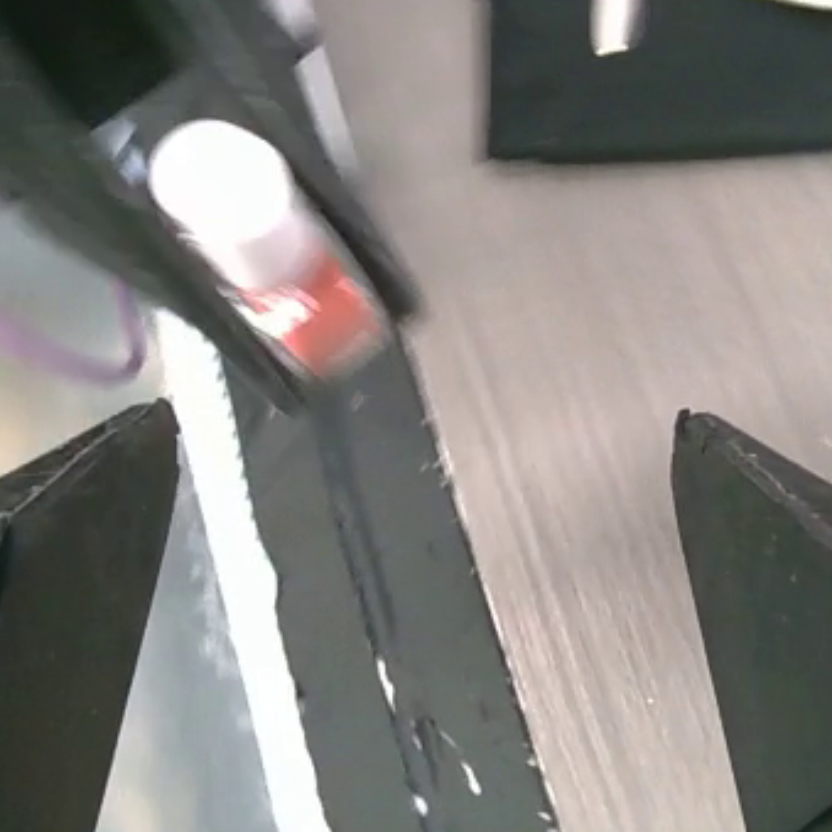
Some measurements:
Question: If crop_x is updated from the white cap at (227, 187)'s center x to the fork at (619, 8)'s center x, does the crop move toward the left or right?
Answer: right

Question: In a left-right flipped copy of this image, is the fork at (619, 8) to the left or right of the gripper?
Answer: left

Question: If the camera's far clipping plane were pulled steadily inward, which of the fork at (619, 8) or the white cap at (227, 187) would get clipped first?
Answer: the fork

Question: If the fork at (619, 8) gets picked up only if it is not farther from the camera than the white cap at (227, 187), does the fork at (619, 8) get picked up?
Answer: no

